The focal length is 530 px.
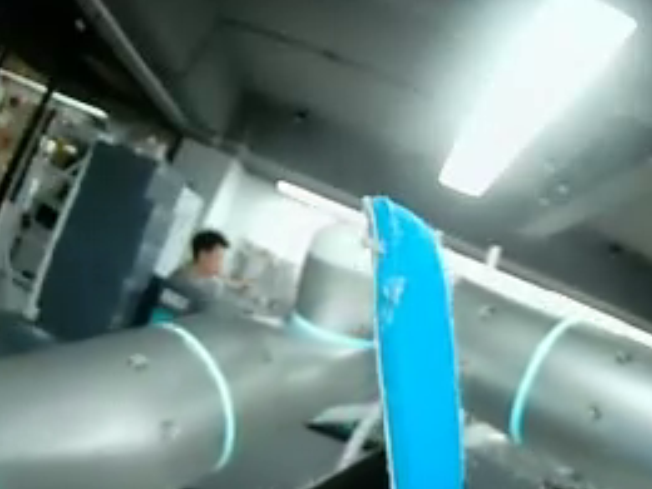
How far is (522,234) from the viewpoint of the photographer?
442.4cm

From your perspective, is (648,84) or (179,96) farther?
(179,96)

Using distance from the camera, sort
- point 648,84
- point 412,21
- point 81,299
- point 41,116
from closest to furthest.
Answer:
point 81,299 → point 648,84 → point 412,21 → point 41,116

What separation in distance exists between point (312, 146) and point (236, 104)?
33.93 inches

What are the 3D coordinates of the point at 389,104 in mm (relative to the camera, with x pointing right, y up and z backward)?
(461, 1061, -3892)

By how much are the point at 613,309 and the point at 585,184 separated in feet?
5.92

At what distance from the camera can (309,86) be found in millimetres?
4224

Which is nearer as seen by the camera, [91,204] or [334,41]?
[91,204]

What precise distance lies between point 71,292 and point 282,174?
3.43 meters

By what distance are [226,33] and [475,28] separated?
2245 mm

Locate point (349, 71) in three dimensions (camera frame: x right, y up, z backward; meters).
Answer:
(0.144, 1.258, -3.731)

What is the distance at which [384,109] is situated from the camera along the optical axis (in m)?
4.01

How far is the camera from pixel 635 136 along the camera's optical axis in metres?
2.63

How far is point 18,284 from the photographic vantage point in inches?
139.55

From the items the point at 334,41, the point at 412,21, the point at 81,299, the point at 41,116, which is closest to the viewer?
the point at 81,299

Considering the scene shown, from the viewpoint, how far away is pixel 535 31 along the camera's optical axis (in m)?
1.72

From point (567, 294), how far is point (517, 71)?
309.8 centimetres

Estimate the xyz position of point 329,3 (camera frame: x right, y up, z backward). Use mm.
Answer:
(-25, 1484, -3054)

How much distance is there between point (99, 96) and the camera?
4.56m

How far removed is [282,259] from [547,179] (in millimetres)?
2601

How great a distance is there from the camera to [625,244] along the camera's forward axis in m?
3.98

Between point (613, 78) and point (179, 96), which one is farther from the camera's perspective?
point (179, 96)

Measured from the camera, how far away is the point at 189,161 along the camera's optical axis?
5239mm
